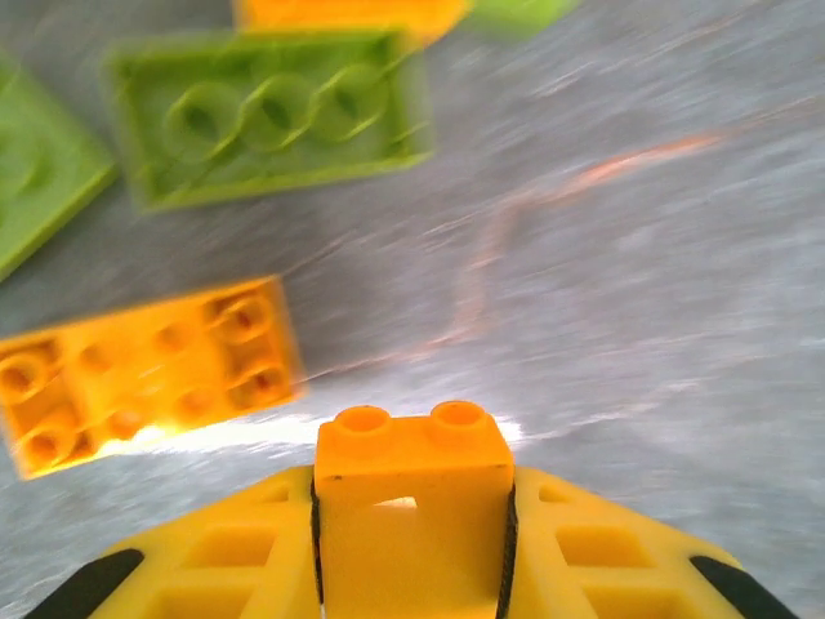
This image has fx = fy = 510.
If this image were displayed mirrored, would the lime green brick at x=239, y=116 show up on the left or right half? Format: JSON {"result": "right"}
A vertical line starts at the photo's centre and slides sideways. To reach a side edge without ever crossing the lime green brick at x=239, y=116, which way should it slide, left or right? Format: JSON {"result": "right"}
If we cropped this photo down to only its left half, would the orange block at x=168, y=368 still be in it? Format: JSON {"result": "yes"}
